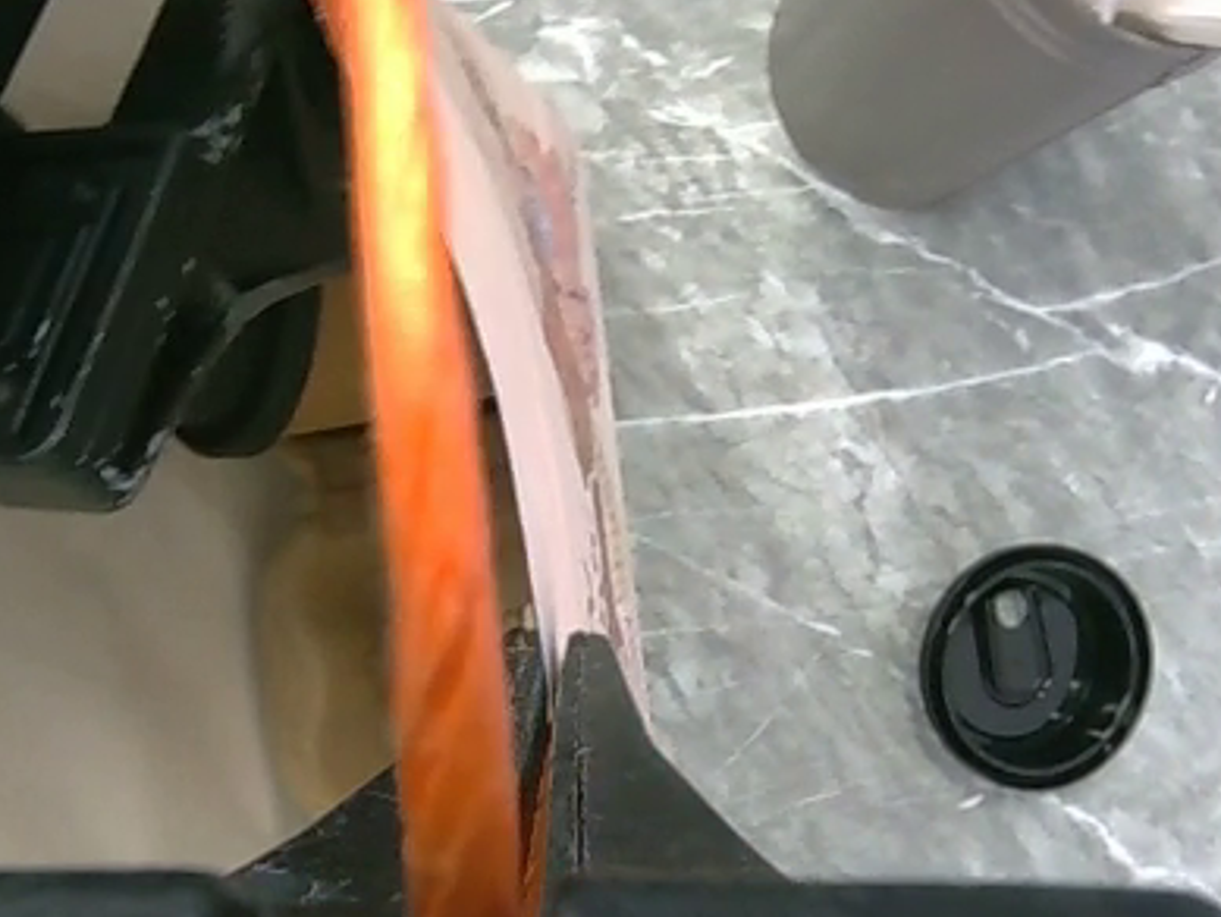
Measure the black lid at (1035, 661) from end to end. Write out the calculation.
True size: about 8.8 cm
Endpoints: (1035, 548), (1035, 786)
Size in the image = 786 - 548 = 238 px
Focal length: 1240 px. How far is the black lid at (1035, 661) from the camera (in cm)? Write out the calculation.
Depth = focal length * true size / size in the image = 1240 * 8.8 / 238 = 45.8 cm
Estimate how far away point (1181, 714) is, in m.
0.48
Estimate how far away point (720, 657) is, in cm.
44.5
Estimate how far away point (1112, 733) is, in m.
0.46
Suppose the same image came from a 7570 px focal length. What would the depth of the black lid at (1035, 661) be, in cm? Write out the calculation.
Depth = focal length * true size / size in the image = 7570 * 8.8 / 238 = 279.9 cm
